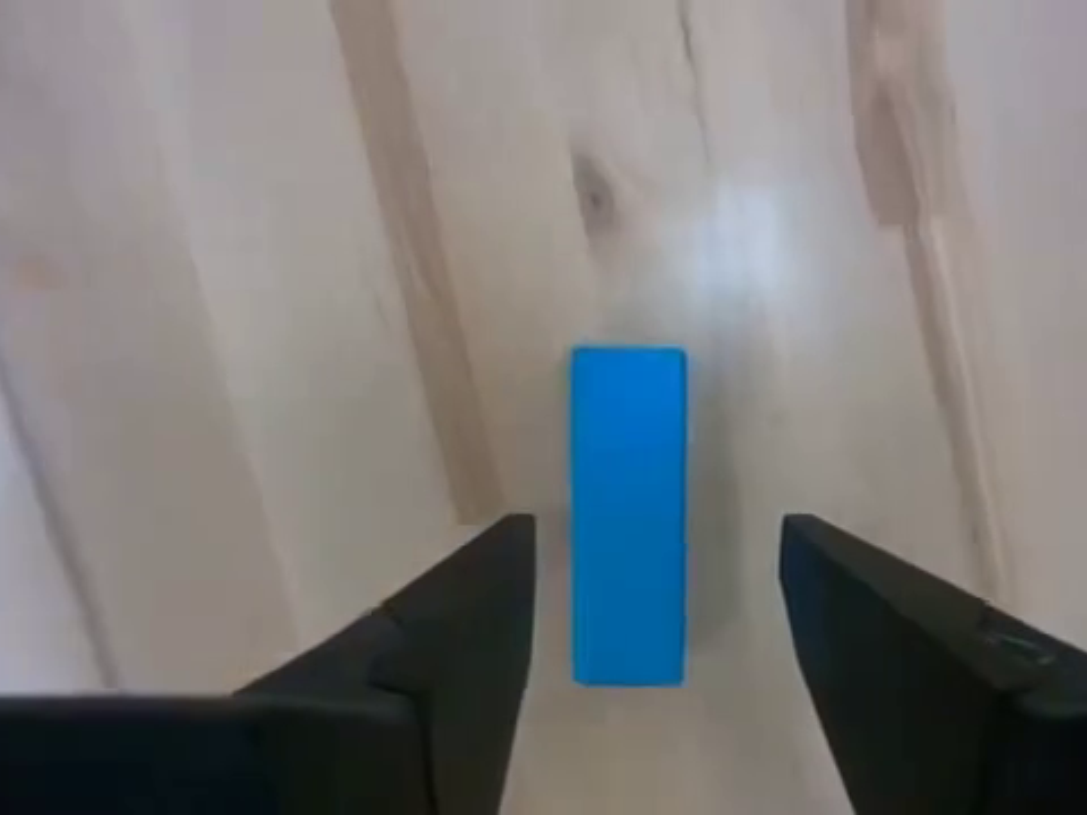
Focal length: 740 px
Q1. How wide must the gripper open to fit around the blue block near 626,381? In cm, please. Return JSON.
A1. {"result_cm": 2.4}

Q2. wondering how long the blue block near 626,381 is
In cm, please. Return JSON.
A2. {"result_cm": 7.2}

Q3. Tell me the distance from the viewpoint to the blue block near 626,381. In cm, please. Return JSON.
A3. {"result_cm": 15.0}

